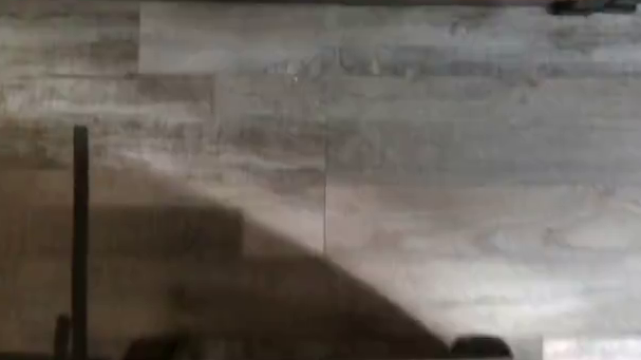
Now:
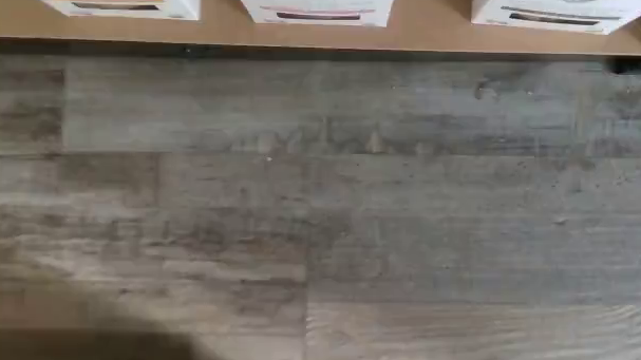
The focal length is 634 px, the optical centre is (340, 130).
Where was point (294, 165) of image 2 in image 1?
[314, 83]
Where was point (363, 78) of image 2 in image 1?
[367, 18]
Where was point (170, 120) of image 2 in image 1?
[220, 50]
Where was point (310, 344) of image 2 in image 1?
[329, 214]
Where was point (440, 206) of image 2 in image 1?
[424, 114]
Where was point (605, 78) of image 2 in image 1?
[546, 19]
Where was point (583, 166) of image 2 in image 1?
[529, 84]
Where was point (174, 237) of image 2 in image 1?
[226, 137]
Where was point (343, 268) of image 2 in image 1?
[352, 160]
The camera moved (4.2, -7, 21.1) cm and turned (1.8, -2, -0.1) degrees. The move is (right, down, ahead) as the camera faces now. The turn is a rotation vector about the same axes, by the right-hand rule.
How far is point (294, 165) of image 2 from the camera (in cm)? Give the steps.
Match in image 1: (314, 83)
Lens distortion: small
With the camera's turn undone = (314, 83) rotated by (-1.8, 2, 0.1) degrees = (336, 103)
Shift in y = 103 − 165 = -62 px
Pixels from centre = 103 − 130 = -27 px
Depth = (focal length × move down − pixels from centre × move ahead) ÷ shift = (634 × (-7) − (-27) × 21.1) ÷ (-62) = (-4438 − (-569.7)) ÷ (-62) = -3868.3 ÷ (-62) = 62.4 cm
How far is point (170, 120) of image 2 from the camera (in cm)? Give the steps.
Match in image 1: (220, 50)
Lens distortion: small
With the camera's turn undone = (220, 50) rotated by (-1.8, 2, 0.1) degrees = (243, 70)
Shift in x = 243 − 170 = 73 px
Pixels from centre = 243 − 340 = -97 px
Depth = (focal length × move right − pixels from centre × move ahead) ÷ shift = (634 × 4.2 − (-97) × 21.1) ÷ 73 = (2662.8 − (-2046.7)) ÷ 73 = 4709.5 ÷ 73 = 64.5 cm
